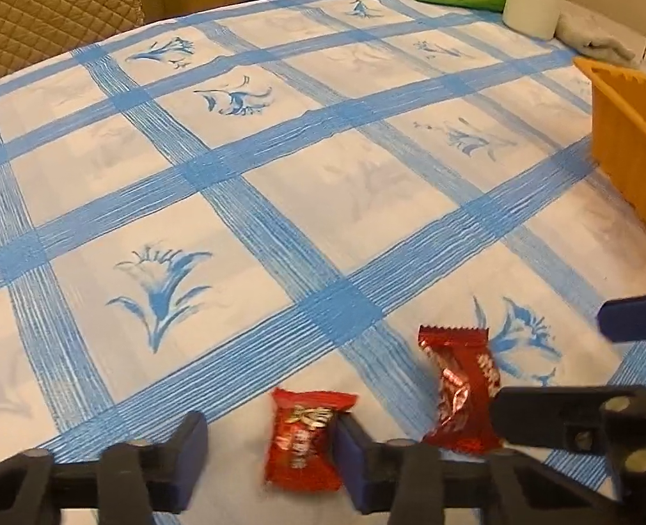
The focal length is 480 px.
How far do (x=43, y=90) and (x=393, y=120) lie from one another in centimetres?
28.3

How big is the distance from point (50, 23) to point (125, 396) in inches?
38.20

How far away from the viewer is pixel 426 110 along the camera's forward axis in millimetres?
330

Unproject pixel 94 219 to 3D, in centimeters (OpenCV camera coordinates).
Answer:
(-12.0, -2.5, 23.3)

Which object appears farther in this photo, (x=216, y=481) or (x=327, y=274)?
(x=327, y=274)

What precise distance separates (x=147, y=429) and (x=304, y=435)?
61 millimetres

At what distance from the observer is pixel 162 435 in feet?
0.530

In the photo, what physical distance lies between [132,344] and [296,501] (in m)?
0.094

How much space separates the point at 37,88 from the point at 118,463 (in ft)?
1.230

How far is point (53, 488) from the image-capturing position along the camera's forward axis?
74mm

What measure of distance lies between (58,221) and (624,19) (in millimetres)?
1395

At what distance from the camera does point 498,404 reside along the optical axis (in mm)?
142

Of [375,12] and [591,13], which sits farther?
[591,13]

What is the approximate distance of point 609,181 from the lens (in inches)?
11.89

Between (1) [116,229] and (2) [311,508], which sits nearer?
(2) [311,508]

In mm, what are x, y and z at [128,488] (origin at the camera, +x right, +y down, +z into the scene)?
(-34, 40, 74)

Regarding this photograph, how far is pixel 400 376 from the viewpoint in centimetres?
18.7

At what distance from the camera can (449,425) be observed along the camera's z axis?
16.3 cm

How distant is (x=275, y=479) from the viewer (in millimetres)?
147

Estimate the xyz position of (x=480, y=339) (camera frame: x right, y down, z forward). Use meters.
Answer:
(0.065, 0.031, 0.187)

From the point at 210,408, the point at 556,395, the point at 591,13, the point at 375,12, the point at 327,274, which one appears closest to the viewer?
the point at 556,395

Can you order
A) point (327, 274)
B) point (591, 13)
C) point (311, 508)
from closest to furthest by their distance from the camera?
point (311, 508)
point (327, 274)
point (591, 13)

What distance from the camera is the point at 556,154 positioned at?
0.314 meters
